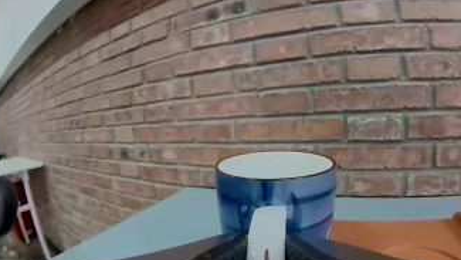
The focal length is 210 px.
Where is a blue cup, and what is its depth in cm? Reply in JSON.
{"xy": [300, 181], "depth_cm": 11.4}
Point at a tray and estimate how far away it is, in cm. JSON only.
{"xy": [441, 236], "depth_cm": 15.2}
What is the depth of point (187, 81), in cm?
52.0
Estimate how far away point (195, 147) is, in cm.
53.3
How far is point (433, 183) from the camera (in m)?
0.358
